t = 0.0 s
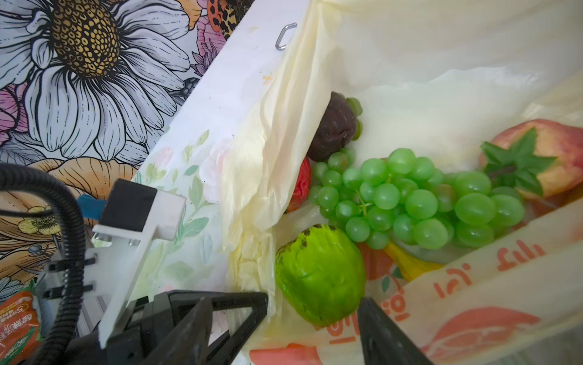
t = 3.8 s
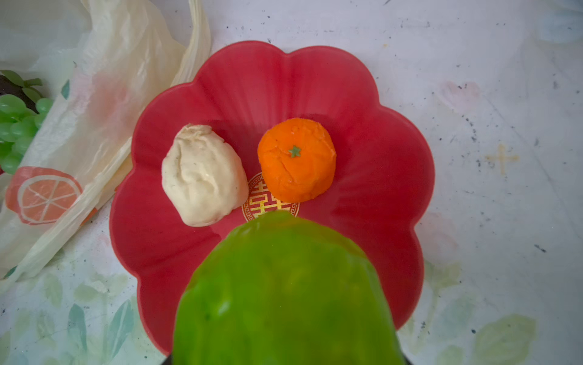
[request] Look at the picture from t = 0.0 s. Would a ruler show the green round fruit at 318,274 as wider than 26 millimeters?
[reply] Yes
